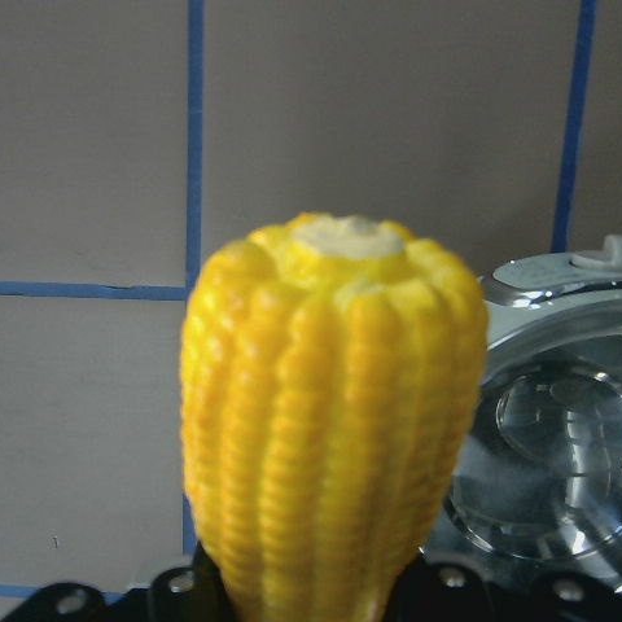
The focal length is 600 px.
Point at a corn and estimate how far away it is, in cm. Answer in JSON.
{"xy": [334, 350], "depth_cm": 8.7}
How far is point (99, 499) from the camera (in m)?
0.448
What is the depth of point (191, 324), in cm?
10.0
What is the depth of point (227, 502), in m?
0.103
